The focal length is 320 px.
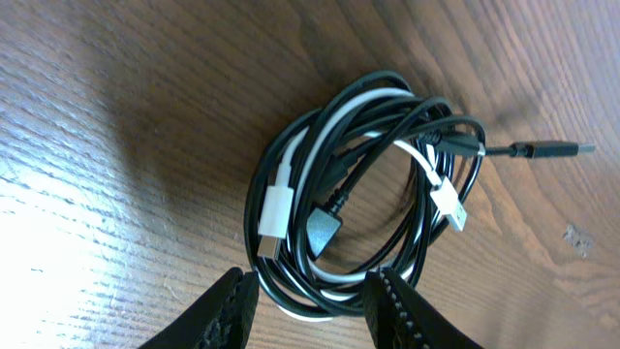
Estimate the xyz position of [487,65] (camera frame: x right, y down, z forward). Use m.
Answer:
(0.093, -0.058, 0.166)

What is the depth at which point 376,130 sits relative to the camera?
129 mm

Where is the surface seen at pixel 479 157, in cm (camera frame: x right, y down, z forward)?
(8.7, -0.9, 16.4)

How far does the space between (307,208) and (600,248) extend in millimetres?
397

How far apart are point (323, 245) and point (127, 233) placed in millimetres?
71

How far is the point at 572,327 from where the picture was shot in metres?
0.38

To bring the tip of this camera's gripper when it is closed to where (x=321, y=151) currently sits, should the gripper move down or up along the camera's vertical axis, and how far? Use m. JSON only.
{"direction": "up", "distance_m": 0.042}

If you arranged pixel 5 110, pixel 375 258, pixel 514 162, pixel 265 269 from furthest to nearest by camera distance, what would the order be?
pixel 514 162
pixel 375 258
pixel 265 269
pixel 5 110

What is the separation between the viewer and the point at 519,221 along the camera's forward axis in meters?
0.23

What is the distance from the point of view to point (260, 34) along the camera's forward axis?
0.354 feet

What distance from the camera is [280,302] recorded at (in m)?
0.12

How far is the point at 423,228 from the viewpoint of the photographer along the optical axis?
155 mm

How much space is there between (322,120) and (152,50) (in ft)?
0.19

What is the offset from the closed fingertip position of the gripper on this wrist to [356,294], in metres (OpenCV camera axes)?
(0.020, 0.019, 0.044)

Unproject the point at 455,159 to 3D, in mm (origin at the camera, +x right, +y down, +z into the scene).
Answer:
(81, -9, 177)

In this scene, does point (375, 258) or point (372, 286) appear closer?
point (372, 286)

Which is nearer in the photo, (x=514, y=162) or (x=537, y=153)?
(x=537, y=153)

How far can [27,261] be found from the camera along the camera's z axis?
3.80 inches

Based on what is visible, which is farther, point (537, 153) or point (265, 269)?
point (537, 153)

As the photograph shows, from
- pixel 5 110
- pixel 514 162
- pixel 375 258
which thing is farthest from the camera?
pixel 514 162

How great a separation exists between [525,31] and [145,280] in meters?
0.22

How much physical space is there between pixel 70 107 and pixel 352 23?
3.92 inches

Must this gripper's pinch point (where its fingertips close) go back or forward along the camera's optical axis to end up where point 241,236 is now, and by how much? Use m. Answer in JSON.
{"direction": "forward", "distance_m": 0.034}

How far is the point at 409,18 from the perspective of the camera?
0.13 metres

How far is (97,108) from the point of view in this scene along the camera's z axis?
9.3 centimetres

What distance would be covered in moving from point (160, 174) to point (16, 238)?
0.04m

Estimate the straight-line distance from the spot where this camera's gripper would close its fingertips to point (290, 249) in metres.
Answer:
0.02
